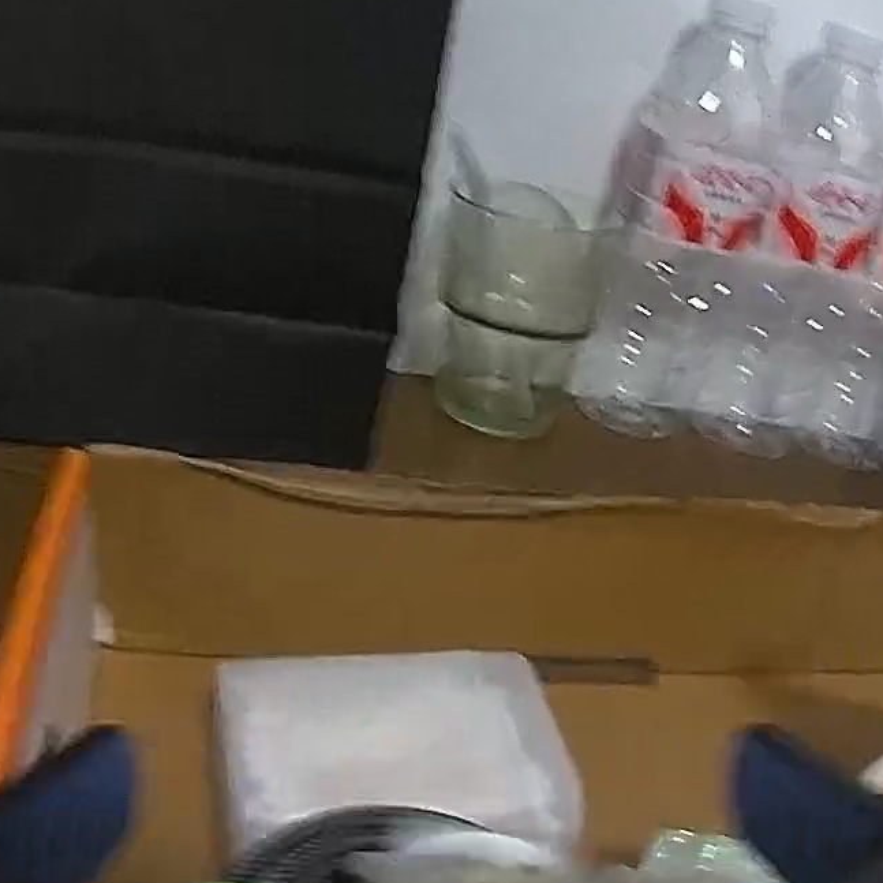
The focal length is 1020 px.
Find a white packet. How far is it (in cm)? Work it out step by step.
Position in the image: (395, 733)
Edge pixels: (217, 755), (566, 748)
Span in pixels = sqrt((566 - 217)^2 + (755 - 748)^2) = 349 px
Physical span: about 8.7 cm
Depth = focal length * physical span / span in pixels = 1020 * 8.7 / 349 = 25.4 cm
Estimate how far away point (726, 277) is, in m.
0.473
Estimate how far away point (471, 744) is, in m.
0.246
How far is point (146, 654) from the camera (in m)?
0.306
